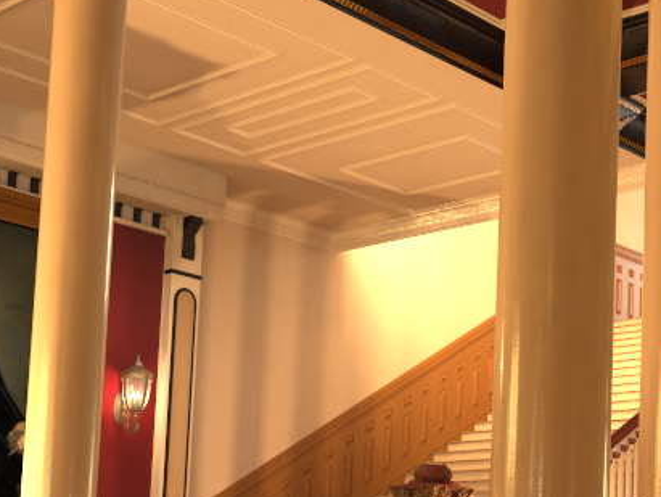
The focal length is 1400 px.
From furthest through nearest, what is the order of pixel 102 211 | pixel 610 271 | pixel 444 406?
pixel 444 406, pixel 102 211, pixel 610 271

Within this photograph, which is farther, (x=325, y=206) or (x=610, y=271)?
(x=325, y=206)

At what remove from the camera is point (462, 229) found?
57.1ft

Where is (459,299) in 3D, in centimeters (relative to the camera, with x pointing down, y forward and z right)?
(64, 1717, 158)

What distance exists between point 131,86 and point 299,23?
75.6 inches

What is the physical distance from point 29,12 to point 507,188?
6.81 metres

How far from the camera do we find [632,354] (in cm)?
1777

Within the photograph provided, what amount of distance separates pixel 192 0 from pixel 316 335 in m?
5.90

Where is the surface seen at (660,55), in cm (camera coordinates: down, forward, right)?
(-65, 496, 113)

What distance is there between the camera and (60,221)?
6776 mm

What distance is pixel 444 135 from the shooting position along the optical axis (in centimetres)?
1247

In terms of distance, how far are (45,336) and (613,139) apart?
333 cm

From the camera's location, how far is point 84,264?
6735 mm

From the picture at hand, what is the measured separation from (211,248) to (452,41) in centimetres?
517

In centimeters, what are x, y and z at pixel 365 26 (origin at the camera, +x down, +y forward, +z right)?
(-155, 1034, 23)

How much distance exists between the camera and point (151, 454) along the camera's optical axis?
514 inches

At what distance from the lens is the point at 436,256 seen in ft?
55.7

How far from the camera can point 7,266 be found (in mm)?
12242

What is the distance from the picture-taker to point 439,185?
45.3 ft

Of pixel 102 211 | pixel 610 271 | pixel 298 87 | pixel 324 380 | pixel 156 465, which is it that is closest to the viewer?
pixel 610 271

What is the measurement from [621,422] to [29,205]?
6.90 metres

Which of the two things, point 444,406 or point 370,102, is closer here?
point 370,102

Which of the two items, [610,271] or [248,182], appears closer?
[610,271]
